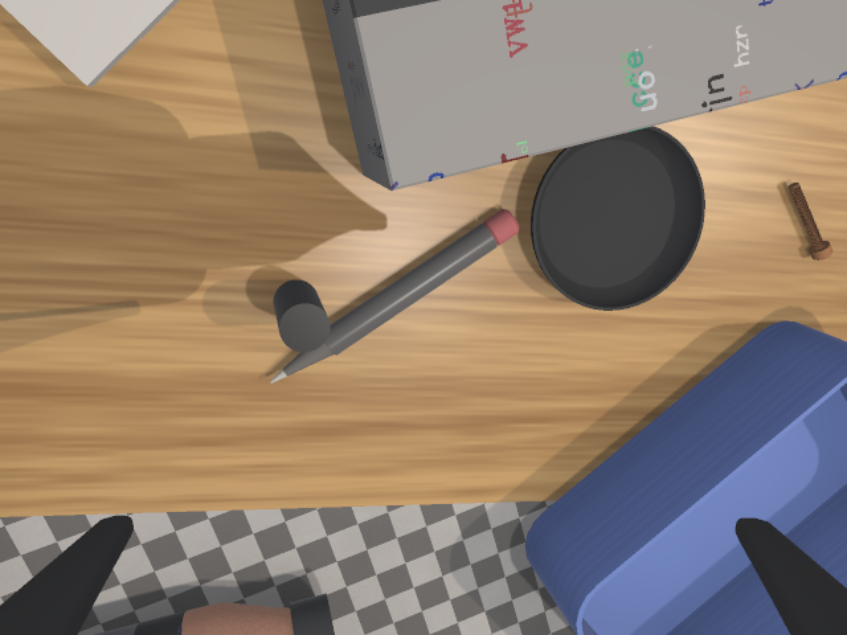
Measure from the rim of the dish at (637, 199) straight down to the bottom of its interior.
roughly 0.9 centimetres
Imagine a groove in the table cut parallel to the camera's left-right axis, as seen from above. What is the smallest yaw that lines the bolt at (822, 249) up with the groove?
roughly 57°
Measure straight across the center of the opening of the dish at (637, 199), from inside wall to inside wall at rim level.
roughly 6.2 centimetres
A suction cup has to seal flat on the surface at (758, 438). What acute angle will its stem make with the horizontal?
roughly 1°
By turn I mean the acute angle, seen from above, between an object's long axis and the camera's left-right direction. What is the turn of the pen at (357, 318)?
roughly 32°
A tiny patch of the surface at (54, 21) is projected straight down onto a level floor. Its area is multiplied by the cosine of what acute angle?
roughly 0°
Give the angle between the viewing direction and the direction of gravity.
roughly 21°
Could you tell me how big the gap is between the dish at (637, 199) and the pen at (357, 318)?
roughly 0.4 centimetres
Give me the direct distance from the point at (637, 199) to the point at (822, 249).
roughly 8.1 centimetres
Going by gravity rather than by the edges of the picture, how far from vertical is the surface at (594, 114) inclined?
roughly 90°
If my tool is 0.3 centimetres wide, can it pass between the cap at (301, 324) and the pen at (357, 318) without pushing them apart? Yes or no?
yes
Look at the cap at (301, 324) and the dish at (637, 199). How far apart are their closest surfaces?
roughly 7.3 centimetres
